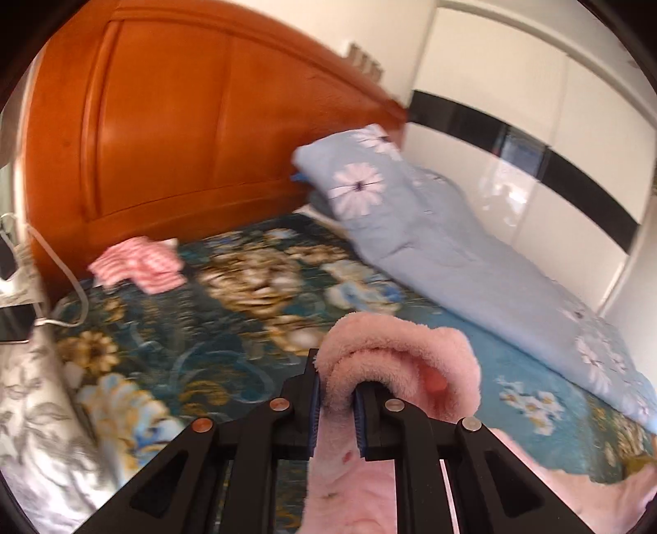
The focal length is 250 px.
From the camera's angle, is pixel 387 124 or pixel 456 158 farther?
pixel 456 158

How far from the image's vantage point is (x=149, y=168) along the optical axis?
0.330 m

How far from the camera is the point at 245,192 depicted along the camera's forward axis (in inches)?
23.24

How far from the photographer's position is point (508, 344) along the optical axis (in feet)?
1.676

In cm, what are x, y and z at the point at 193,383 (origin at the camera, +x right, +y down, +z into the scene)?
(-17.1, 11.8, 25.9)

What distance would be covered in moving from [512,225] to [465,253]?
1.091 meters

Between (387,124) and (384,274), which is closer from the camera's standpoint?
(384,274)

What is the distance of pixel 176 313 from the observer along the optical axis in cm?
33.2

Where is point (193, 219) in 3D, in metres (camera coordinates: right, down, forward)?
(-0.316, -0.154, 0.494)

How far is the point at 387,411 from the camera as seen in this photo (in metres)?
0.072

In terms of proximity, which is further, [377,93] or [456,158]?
[456,158]

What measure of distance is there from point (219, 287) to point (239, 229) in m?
0.251

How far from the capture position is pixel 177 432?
19.8 cm

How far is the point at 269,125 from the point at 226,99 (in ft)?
0.508

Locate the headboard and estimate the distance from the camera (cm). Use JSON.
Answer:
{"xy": [172, 123], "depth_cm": 31.4}

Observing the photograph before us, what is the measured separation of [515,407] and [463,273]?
1.297 ft

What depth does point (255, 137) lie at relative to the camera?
507 millimetres

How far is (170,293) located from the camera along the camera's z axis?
360mm
